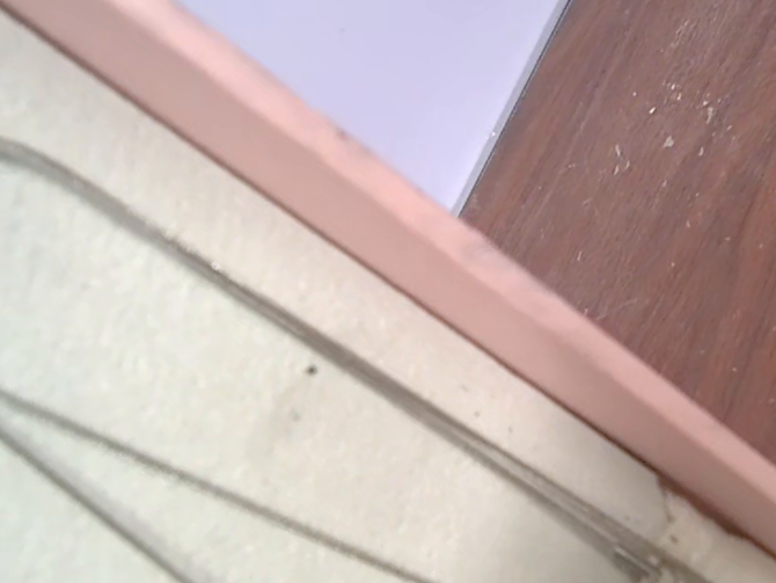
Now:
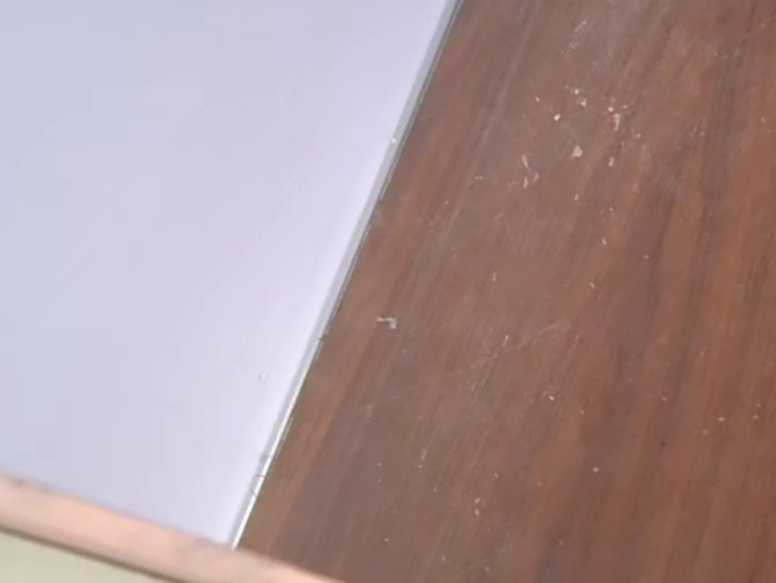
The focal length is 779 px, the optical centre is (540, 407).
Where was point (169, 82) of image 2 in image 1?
[296, 62]
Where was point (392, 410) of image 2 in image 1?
hidden
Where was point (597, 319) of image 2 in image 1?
[675, 295]
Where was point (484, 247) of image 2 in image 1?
[572, 228]
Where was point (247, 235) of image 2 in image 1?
hidden
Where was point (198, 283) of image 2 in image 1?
hidden
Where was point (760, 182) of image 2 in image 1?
out of view
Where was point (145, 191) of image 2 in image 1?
hidden
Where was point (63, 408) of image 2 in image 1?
hidden
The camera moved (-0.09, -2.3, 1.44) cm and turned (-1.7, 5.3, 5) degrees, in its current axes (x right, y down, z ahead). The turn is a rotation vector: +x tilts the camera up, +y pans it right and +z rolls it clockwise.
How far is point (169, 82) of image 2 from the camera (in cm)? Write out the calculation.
Match in image 1: (296, 62)
Lens distortion: small, but non-square pixels can throw off triangulation
Depth by eye: about 40.7 cm
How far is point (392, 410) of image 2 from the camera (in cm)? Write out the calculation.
Match in image 1: hidden, so can't triangulate
Depth by eye: about 35.9 cm
